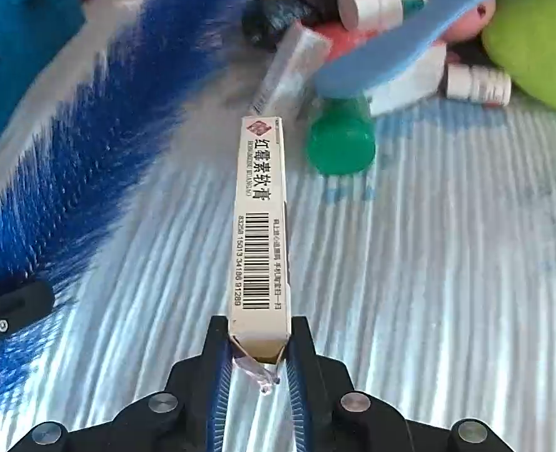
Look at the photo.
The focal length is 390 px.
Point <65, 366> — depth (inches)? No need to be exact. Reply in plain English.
Relative to the camera, point <65, 366> sits at a depth of 8 inches.
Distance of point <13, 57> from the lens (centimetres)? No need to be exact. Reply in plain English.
The estimated depth of point <13, 57> from the camera is 31 centimetres.
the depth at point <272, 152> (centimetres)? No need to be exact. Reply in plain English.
From the viewpoint of this photo, point <272, 152> is 15 centimetres away.
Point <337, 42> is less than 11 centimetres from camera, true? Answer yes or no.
No.
